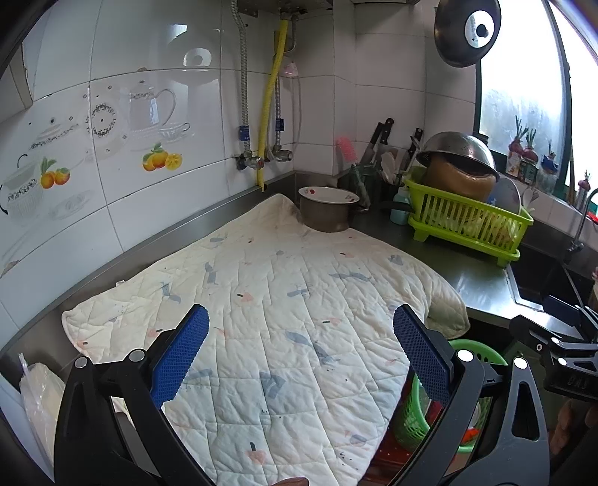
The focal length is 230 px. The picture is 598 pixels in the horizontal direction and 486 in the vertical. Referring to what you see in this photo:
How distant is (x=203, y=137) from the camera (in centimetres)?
47.8

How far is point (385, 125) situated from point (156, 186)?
811 mm

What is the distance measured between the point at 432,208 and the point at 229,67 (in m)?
0.669

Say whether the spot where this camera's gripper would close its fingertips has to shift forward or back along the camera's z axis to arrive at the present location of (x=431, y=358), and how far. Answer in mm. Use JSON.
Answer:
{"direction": "back", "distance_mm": 60}

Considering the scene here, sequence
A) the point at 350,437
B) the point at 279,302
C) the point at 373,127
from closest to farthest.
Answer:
the point at 350,437
the point at 279,302
the point at 373,127

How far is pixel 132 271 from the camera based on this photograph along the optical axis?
383mm

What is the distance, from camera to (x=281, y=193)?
2.584 feet

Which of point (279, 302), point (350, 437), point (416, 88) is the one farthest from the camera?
point (416, 88)

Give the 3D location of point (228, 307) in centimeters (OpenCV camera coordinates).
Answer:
(-14.2, 12.8, 42.2)

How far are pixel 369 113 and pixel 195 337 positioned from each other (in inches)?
37.78

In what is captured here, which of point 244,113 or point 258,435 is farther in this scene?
point 244,113

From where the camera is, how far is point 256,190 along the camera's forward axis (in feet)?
2.213

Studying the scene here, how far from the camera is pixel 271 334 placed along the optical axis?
1.218 ft

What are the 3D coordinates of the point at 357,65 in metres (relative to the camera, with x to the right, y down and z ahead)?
(0.230, -0.714, 0.714)

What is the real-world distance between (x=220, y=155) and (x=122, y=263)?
35.7 cm

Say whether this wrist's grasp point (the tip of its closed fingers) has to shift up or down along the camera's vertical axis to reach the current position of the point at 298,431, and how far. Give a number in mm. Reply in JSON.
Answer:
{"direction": "down", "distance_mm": 212}

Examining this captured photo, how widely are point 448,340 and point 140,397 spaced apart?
25.94 inches

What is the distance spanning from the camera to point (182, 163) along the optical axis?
1.494 feet

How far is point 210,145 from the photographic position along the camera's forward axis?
506mm

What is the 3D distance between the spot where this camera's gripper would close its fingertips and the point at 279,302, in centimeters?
31.8

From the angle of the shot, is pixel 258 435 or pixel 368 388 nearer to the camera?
pixel 258 435

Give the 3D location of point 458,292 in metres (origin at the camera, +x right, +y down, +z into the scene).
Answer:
(0.374, 0.120, 0.446)

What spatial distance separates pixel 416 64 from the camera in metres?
0.598

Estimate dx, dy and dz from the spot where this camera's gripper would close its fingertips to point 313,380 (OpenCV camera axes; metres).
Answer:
(0.018, 0.169, 0.166)

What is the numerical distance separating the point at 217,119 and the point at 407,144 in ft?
2.275

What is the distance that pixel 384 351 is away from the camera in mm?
331
